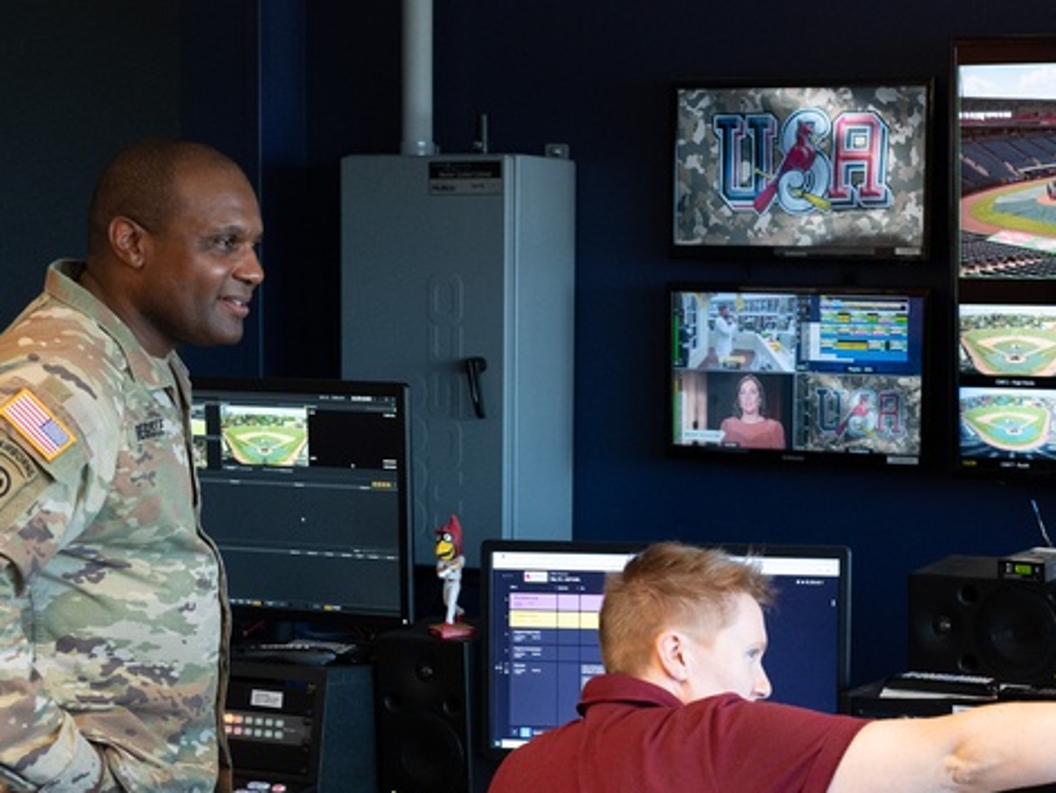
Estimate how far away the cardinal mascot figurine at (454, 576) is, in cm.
406.2
